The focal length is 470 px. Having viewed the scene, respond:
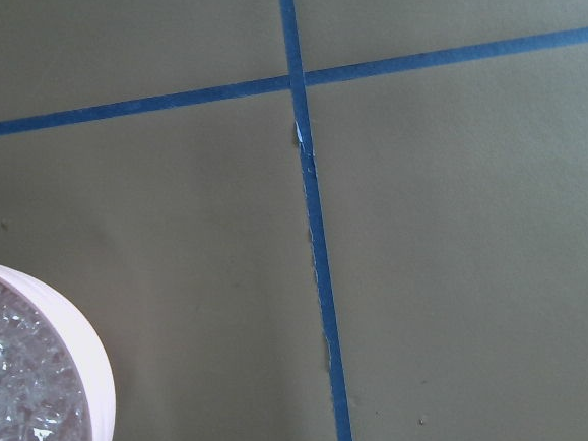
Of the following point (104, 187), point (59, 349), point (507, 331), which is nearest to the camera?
point (59, 349)

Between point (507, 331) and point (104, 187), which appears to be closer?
point (507, 331)

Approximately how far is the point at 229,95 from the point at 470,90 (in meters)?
0.17

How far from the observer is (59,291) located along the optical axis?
35.0 cm

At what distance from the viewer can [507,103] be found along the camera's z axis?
0.33m

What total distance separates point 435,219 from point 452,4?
0.15m

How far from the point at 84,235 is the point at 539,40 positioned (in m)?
0.35

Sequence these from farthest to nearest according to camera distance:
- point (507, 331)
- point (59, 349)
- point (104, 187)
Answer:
point (104, 187) → point (507, 331) → point (59, 349)

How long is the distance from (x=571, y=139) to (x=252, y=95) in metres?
0.23

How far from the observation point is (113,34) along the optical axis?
1.146 ft

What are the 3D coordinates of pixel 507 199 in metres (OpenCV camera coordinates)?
(0.148, -0.014, 0.329)

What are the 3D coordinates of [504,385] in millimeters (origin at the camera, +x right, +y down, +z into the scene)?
(146, 115, 327)

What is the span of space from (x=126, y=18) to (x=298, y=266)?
22.4cm

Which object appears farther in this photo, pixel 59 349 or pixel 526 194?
pixel 526 194

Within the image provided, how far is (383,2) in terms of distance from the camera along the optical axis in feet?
1.10

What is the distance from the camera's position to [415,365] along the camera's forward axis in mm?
331

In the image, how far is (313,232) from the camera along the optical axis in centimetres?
33.8

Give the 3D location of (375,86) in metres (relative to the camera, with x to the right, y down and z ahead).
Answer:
(0.058, -0.095, 0.336)

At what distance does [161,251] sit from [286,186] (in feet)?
0.34

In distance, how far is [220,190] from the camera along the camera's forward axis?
0.34 meters

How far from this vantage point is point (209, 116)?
344 millimetres

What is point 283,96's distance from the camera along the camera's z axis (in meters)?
0.34

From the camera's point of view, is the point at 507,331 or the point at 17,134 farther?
the point at 17,134
